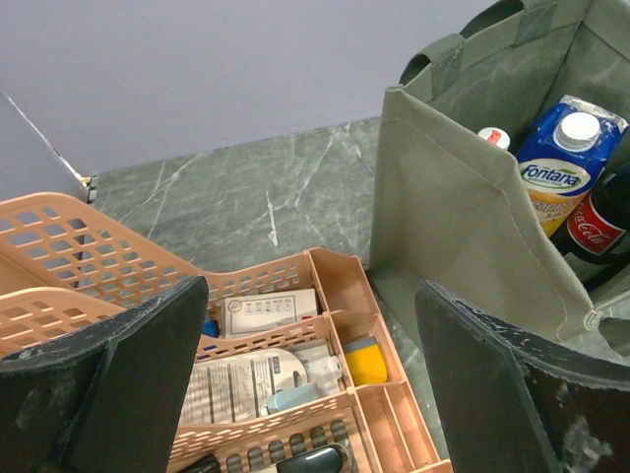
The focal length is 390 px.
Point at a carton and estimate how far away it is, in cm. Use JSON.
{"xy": [563, 163], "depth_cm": 34.2}
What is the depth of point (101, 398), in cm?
7.8
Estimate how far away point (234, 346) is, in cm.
40.6
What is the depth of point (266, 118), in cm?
65.3
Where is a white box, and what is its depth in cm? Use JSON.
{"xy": [268, 312], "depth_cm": 46.3}
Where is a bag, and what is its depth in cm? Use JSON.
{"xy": [463, 227], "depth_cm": 30.7}
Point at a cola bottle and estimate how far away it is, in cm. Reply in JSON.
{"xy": [594, 229], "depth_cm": 36.9}
